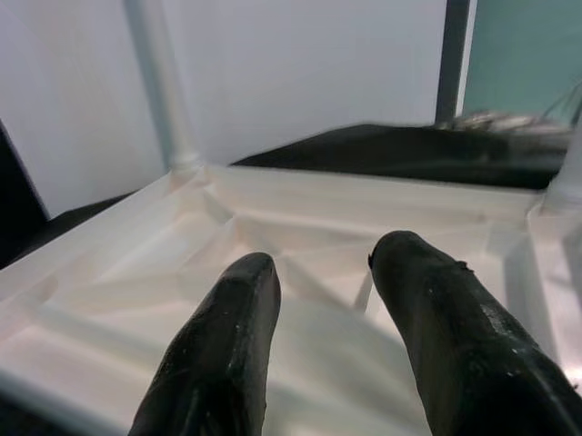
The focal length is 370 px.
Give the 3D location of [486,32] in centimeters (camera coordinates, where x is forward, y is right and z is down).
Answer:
(84.6, 44.4, -42.7)

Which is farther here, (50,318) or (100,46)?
(100,46)

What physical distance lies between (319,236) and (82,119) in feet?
1.172

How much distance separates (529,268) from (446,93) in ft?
2.185

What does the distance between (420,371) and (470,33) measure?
35.18 inches

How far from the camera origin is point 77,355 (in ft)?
0.808

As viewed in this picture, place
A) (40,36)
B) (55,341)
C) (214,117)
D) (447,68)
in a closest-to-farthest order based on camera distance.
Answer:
1. (55,341)
2. (40,36)
3. (214,117)
4. (447,68)

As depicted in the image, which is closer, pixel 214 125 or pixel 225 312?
pixel 225 312

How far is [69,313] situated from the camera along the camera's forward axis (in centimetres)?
27.0

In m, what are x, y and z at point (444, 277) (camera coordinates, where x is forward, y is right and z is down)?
(0.072, 0.029, 0.012)

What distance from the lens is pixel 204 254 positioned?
0.315 m

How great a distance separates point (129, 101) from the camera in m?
0.493

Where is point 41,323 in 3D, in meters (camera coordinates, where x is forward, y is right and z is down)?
(0.268, -0.186, 0.078)

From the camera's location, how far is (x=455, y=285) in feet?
0.228

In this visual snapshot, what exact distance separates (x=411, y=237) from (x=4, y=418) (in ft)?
0.903

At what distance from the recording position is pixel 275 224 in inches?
13.59

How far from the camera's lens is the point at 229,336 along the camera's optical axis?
63 mm

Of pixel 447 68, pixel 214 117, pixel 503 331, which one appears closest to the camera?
pixel 503 331

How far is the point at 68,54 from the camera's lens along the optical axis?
0.447m

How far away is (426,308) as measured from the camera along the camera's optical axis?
7.2 cm

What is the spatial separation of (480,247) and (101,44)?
48.6cm

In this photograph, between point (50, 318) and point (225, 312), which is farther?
point (50, 318)

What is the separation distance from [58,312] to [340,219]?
24.6 centimetres
